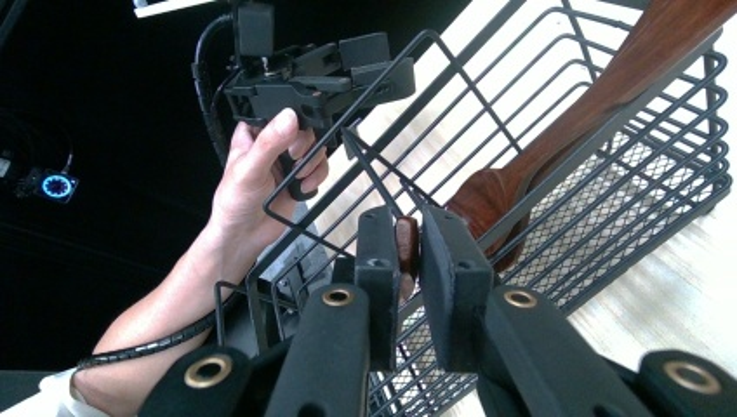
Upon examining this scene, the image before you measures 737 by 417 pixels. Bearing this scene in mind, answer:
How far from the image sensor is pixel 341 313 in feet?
0.21

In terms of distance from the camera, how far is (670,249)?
196mm

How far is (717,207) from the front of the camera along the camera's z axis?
19.1 centimetres

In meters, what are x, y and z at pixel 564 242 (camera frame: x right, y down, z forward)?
(0.121, 0.021, 0.232)

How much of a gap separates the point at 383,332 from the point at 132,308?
367 millimetres

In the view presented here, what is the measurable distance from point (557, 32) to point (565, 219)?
0.17 m

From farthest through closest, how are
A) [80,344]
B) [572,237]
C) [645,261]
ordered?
[80,344] → [572,237] → [645,261]

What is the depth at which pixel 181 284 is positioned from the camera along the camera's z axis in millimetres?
323

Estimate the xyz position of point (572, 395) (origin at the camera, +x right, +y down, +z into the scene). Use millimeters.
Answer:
(25, 23, 47)

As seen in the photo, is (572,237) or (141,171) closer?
(572,237)

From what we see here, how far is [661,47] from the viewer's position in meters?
0.10

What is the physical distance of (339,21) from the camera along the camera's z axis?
91.6 centimetres

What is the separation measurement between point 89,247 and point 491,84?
106.5 cm

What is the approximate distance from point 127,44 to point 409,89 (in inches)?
32.39

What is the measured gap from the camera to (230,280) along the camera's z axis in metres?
0.32

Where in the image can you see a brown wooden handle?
(404, 252)

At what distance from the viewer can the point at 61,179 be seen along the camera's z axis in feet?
2.98

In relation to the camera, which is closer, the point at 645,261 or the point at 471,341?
the point at 471,341
